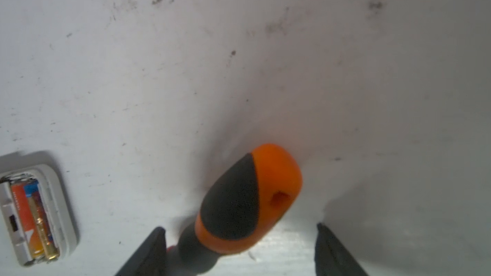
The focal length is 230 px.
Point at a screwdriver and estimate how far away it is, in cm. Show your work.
Location: (253, 194)
Edges: (203, 198), (251, 246)
Span in pixels = √((251 - 203)² + (246 - 198)²) = 68 px
Actual span ≈ 2.3 cm
Depth = focal length × actual span / span in pixels = 230 × 2.3 / 68 = 7.8 cm
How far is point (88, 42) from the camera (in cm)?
11.5
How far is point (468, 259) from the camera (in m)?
0.082
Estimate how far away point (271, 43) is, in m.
0.090
